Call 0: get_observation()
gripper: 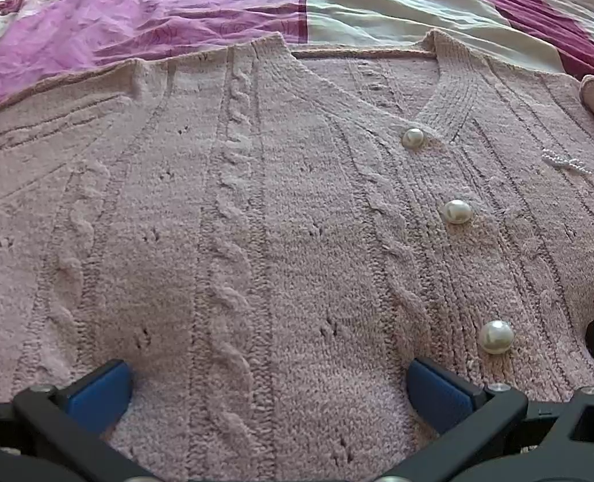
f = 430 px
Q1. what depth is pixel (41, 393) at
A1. 3.1 in

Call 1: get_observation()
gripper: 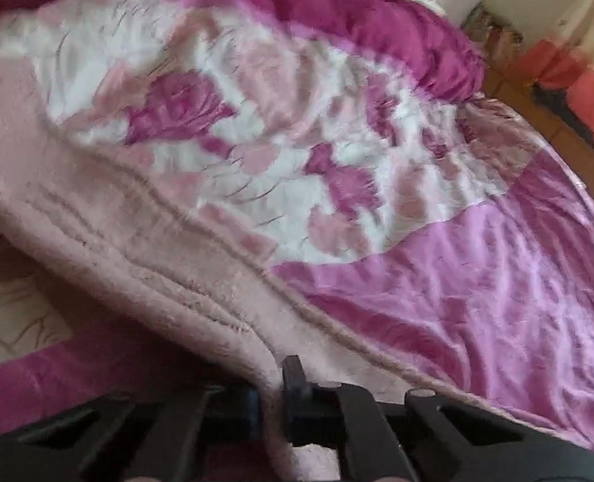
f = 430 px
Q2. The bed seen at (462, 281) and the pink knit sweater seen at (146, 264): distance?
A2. 11.4 in

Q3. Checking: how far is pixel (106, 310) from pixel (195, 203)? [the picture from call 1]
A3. 3.6 in

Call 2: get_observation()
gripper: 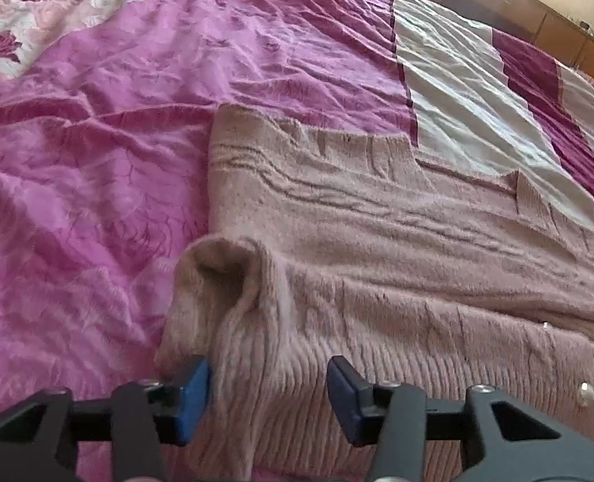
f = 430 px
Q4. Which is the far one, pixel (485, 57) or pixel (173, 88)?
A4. pixel (485, 57)

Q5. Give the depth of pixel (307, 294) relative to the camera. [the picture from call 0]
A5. 6.3 in

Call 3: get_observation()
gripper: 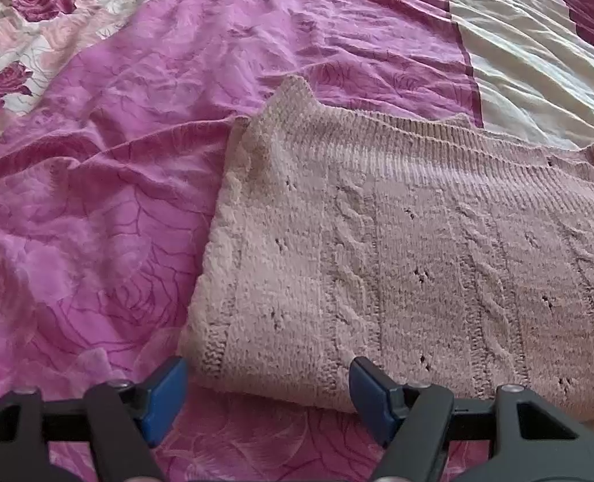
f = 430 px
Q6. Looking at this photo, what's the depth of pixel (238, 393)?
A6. 7.1 in

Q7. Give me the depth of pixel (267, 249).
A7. 8.7 in

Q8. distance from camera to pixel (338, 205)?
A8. 10.1 in

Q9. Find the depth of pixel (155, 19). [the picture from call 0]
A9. 16.6 in

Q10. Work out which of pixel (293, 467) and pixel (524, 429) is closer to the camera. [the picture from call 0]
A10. pixel (524, 429)

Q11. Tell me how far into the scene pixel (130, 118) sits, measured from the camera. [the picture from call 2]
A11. 12.1 in

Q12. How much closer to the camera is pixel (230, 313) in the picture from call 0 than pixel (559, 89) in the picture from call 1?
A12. 67.4 in

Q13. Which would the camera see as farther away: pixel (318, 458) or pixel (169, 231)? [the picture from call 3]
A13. pixel (169, 231)

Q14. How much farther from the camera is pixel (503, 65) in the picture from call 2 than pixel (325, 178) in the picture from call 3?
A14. 22.4 in

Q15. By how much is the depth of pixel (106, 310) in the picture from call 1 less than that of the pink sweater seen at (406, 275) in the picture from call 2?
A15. 4.5 in

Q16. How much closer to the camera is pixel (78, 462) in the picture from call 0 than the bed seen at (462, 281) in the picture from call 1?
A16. 12.0 in

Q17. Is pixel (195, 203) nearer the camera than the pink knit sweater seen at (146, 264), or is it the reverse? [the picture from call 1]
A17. the pink knit sweater seen at (146, 264)

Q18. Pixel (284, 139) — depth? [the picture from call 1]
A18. 13.3 in

